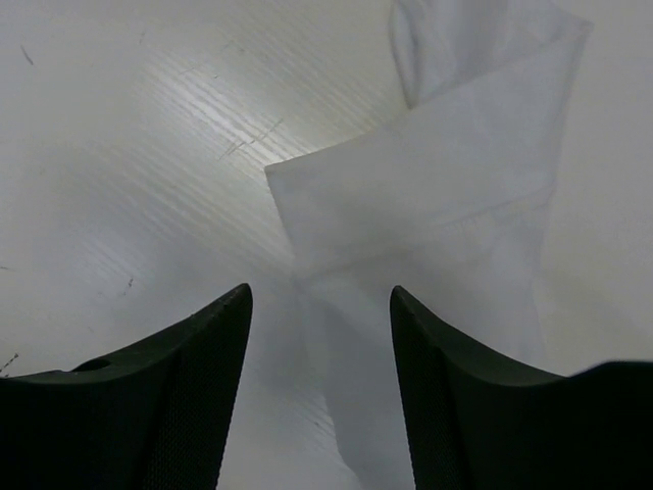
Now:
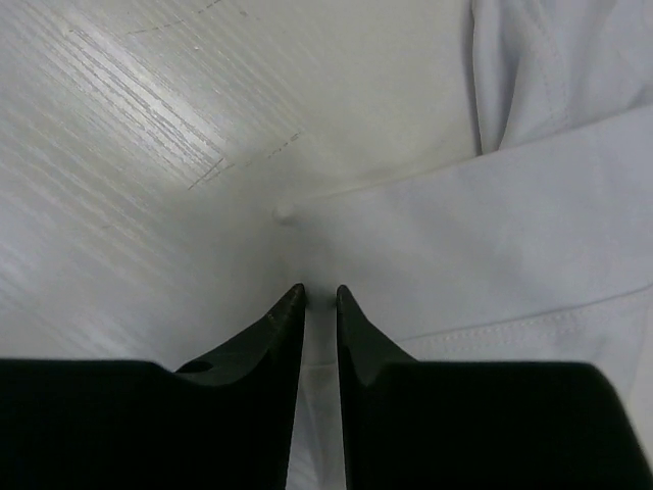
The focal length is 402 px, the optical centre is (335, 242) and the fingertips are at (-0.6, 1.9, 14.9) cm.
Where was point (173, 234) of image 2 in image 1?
[211, 188]
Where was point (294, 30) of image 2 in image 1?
[273, 54]
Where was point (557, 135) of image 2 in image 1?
[442, 95]
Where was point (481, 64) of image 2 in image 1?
[399, 51]
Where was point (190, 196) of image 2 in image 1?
[219, 165]
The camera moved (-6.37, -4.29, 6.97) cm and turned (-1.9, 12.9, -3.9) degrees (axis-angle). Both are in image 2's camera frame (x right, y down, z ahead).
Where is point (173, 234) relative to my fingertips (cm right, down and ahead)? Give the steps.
Same point in image 1: (211, 188)
Lens distortion: small
Corrected for the turn = (211, 188) rotated by (1.9, -12.9, 3.9) degrees = (107, 155)
Disparity in y = 155 − 234 = -79 px
Pixels from centre = 155 − 242 = -87 px
Depth = (focal length × move down − pixels from centre × move ahead) ÷ disparity = (402 × (-4.29) − (-87) × 6.97) ÷ (-79) = (-1724.58 − (-606.39)) ÷ (-79) = -1118.19 ÷ (-79) = 14.2 cm
Right of the camera = (x − centre x) × depth ÷ focal length = (173 − 335) × 14.2 ÷ 402 = -5.7 cm
Down from the camera = (y − centre y) × depth ÷ focal length = (234 − 242) × 14.2 ÷ 402 = -0.3 cm
Offset = (right, down, depth) − fingertips = (-5.7, -0.3, 14.2) − (-0.6, 1.9, 14.9) = (-5.1, -2.2, -0.7) cm
Would closing now pinch that exact spot? no
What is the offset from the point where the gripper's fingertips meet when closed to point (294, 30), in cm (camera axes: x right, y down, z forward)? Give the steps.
Same point in image 1: (273, 54)
Lens distortion: small
Corrected for the turn = (273, 54) rotated by (1.9, -12.9, 3.9) degrees = (188, 18)
Disparity in x = 188 − 294 = -106 px
Pixels from centre = 188 − 335 = -147 px
Depth = (focal length × move right − pixels from centre × move ahead) ÷ disparity = (402 × (-6.37) − (-147) × 6.97) ÷ (-106) = (-2560.74 − (-1024.59)) ÷ (-106) = -1536.15 ÷ (-106) = 14.5 cm
Right of the camera = (x − centre x) × depth ÷ focal length = (294 − 335) × 14.5 ÷ 402 = -1.5 cm
Down from the camera = (y − centre y) × depth ÷ focal length = (30 − 242) × 14.5 ÷ 402 = -7.6 cm
Offset = (right, down, depth) − fingertips = (-1.5, -7.6, 14.5) − (-0.6, 1.9, 14.9) = (-0.9, -9.5, -0.4) cm
Would closing now pinch that exact spot? no
